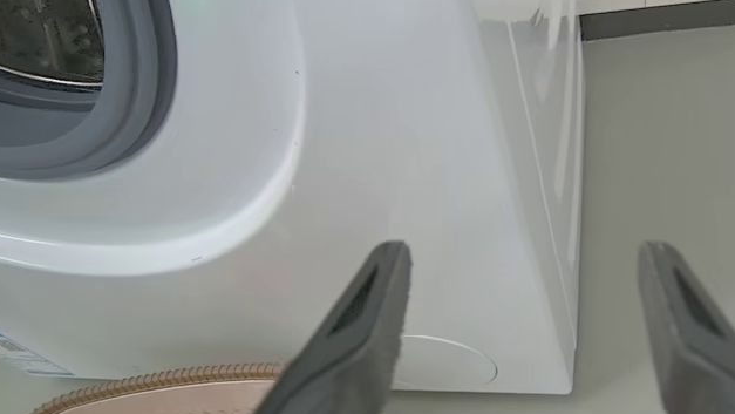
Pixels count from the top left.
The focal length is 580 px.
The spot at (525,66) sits 33 cm from the camera.
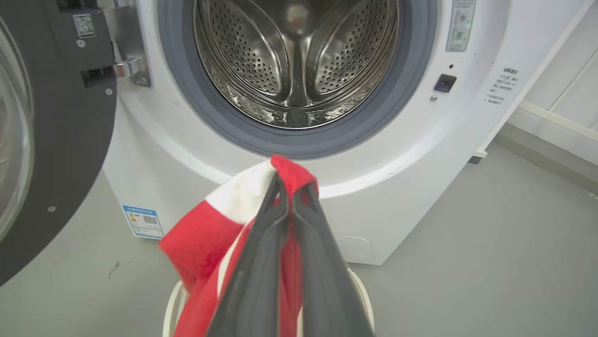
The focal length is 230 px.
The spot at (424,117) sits 35 cm from the camera.
